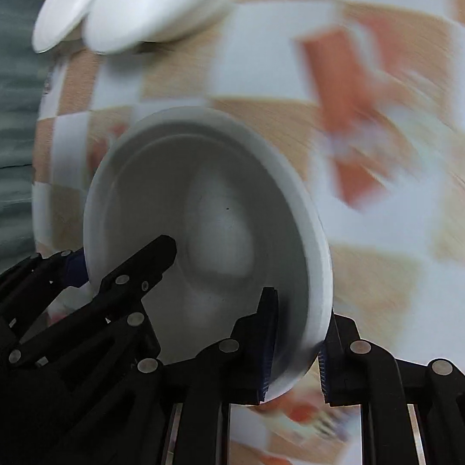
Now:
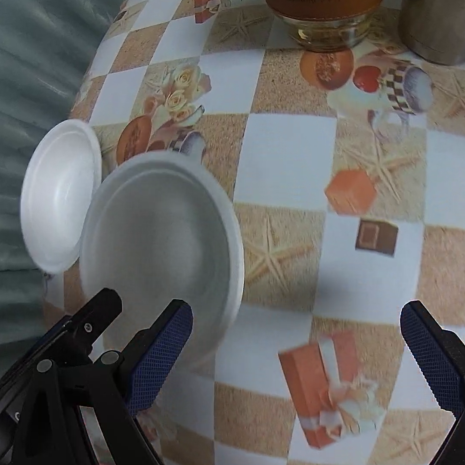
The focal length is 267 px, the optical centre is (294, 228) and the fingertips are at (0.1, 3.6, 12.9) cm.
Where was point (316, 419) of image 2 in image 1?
[353, 137]
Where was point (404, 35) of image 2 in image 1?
out of view
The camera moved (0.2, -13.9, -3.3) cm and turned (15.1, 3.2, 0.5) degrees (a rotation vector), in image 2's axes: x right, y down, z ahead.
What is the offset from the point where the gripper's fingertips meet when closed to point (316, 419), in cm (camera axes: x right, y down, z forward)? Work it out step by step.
In image 1: (353, 137)
Lens distortion: too large to triangulate
Estimated depth ≈ 14.8 cm
Right of the camera ≈ 1.5 cm
Down from the camera ≈ 13.1 cm
Offset = (right, down, depth) - fingertips = (1.5, 13.1, 14.8) - (0.1, 3.6, 12.9) = (1.4, 9.5, 1.9) cm
Would the fingertips close on that exact spot? no
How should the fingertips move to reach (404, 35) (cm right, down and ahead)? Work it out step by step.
In image 1: out of view, so can't triangulate
Estimated depth ≈ 15.1 cm
Right of the camera ≈ 8.3 cm
Down from the camera ≈ -14.6 cm
Offset = (right, down, depth) - fingertips = (8.3, -14.6, 15.1) - (0.1, 3.6, 12.9) = (8.2, -18.2, 2.2) cm
Would the fingertips close on that exact spot? no
